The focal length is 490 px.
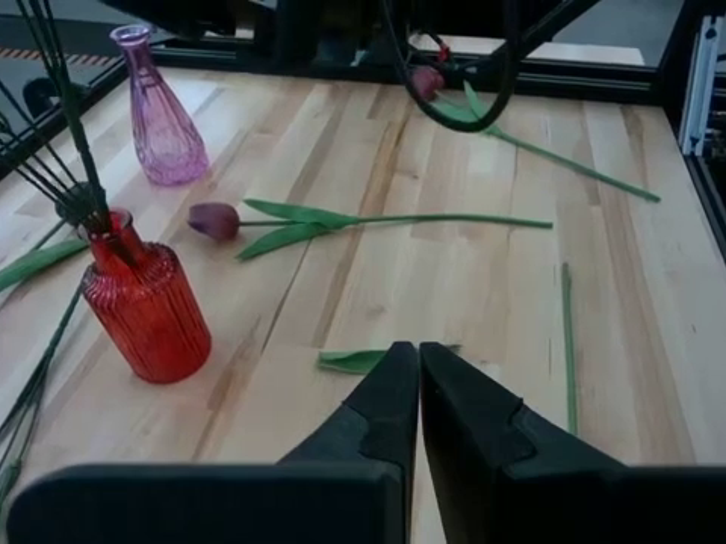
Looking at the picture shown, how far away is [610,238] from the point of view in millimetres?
444

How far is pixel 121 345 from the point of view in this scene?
0.320 meters

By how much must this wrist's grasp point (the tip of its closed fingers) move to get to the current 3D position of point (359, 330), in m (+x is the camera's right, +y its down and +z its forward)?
(-0.015, 0.025, 0.269)

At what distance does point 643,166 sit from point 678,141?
0.075 meters

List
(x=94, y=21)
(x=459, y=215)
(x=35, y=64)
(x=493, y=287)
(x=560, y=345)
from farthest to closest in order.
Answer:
1. (x=94, y=21)
2. (x=35, y=64)
3. (x=459, y=215)
4. (x=493, y=287)
5. (x=560, y=345)

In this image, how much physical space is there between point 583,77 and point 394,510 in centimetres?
70.8

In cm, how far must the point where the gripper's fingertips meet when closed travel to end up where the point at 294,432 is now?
23.6

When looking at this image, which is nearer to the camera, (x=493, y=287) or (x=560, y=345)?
(x=560, y=345)

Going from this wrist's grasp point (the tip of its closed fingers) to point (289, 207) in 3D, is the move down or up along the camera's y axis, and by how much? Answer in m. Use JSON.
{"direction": "up", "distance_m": 0.081}

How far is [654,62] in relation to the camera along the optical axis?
2.159 feet

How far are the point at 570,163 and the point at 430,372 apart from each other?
0.504 metres

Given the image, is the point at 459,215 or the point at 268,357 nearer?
the point at 268,357

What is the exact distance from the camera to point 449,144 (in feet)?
1.830

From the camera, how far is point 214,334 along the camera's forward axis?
37.9cm

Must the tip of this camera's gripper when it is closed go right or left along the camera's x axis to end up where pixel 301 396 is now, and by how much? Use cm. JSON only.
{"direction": "left", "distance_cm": 5.5}

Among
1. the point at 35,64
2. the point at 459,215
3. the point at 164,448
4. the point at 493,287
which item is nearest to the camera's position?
the point at 164,448

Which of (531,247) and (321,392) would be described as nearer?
(321,392)

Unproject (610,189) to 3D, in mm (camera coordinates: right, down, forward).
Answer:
(252, -84, 492)

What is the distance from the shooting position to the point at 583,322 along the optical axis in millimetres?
377

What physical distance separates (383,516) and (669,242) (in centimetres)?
48.9

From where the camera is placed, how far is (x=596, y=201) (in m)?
0.479

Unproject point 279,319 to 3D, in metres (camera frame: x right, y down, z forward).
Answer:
(-0.066, 0.038, 0.388)

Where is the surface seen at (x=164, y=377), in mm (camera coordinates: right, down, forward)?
(-139, 73, 343)

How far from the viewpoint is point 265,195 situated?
1.637ft

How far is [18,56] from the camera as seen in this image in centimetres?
278.8

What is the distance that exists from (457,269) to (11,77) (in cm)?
310.6

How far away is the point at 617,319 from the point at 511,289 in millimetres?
84
